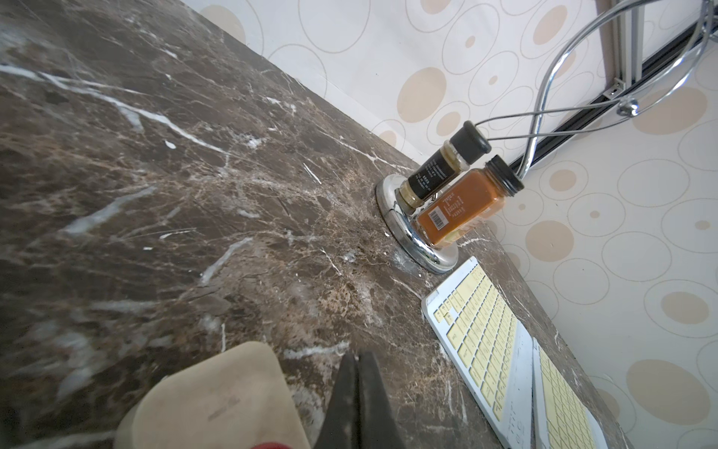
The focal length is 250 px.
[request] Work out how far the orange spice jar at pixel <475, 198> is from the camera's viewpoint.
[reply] Its depth is about 258 mm.
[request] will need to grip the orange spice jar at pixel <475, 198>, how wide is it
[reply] 44 mm or so.
